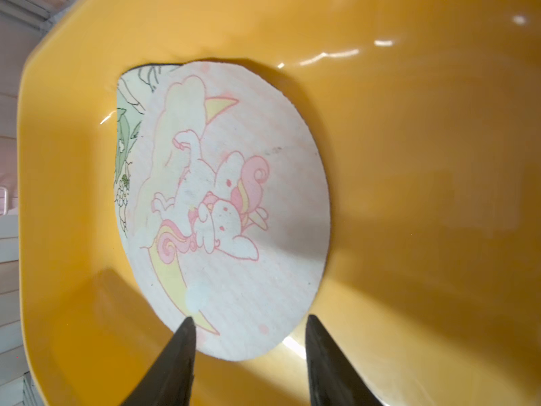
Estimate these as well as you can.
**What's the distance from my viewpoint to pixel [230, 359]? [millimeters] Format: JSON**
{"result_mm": 147}

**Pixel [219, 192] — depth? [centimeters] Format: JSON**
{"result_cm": 13.6}

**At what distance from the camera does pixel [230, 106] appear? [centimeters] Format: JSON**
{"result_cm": 12.8}

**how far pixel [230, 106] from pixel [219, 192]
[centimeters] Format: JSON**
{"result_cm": 4.7}

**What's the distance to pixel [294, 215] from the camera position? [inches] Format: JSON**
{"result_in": 4.5}

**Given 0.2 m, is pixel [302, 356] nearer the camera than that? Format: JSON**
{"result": true}

